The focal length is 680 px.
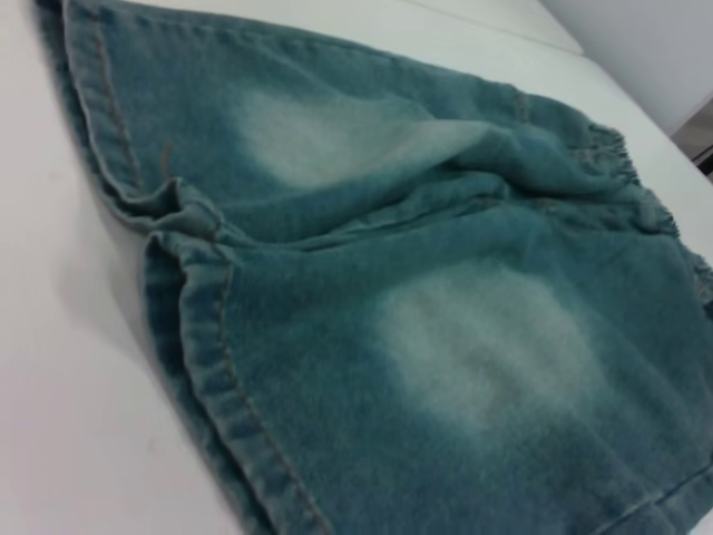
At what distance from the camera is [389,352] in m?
0.292

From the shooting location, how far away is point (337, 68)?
0.446 metres

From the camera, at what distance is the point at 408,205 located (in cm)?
35.6

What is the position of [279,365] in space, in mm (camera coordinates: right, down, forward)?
(-26, 35, 252)

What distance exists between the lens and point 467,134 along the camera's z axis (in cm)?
40.7

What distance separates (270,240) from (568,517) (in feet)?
0.561

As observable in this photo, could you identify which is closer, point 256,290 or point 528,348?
point 256,290

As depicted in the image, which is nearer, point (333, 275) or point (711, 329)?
point (333, 275)

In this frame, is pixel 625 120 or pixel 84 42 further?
pixel 625 120

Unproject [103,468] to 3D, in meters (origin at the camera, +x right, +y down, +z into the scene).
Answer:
(-0.071, 0.057, 0.198)

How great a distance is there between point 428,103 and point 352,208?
0.192m

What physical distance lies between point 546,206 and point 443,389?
0.224m

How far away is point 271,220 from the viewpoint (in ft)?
0.982

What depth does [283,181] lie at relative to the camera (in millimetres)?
335

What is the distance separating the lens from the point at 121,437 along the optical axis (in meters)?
0.207

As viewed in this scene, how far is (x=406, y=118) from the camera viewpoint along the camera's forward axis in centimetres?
44.7

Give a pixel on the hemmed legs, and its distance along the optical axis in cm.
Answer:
(183, 279), 24.3 cm

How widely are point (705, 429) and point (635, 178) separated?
10.43 inches
